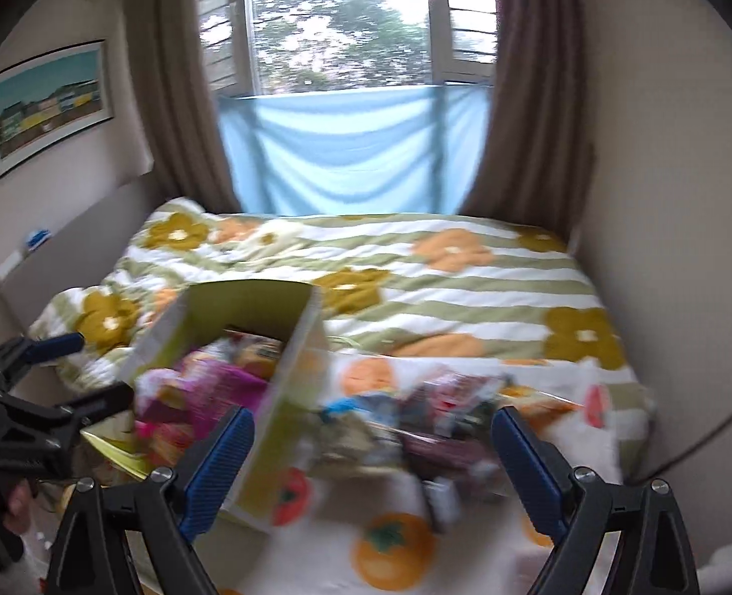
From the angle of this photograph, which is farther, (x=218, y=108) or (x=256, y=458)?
(x=218, y=108)

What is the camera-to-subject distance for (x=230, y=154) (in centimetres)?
142.2

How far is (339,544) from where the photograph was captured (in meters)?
0.248

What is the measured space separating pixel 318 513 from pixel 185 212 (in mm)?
1395

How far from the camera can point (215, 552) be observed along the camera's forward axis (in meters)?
0.224

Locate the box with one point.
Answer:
[249, 303]

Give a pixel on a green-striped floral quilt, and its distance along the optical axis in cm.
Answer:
[419,284], 91.0 cm

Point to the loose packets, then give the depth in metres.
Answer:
[440,410], 0.293 metres

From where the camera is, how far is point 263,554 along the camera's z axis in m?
0.233

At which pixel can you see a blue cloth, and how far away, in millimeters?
[348,154], 1410 millimeters

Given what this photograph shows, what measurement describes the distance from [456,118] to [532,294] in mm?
929

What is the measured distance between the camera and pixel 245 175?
4.962ft

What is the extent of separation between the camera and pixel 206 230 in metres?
1.212

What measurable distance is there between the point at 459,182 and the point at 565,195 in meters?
0.530

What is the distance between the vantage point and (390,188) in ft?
4.896

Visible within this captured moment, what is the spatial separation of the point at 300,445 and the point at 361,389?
119 mm

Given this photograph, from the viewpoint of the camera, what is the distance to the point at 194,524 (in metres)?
0.057

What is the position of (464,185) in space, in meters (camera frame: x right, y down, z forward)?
(0.489, -0.572, 1.432)

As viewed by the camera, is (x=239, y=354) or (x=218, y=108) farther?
(x=218, y=108)

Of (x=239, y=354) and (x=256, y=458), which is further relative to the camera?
(x=239, y=354)

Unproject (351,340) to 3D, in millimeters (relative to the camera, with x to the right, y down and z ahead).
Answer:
(-34, 102, 733)
